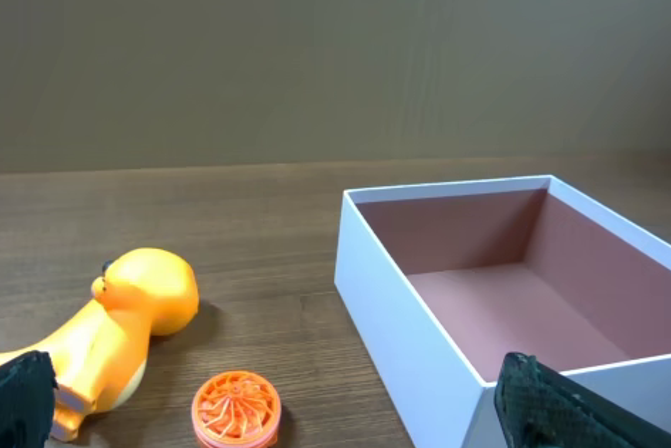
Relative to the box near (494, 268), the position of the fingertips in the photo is lower.
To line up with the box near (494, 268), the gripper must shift right.
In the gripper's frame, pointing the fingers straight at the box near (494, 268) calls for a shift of 20 cm right and 16 cm down.
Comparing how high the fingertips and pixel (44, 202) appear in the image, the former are lower.
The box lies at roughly 43 cm from the camera.
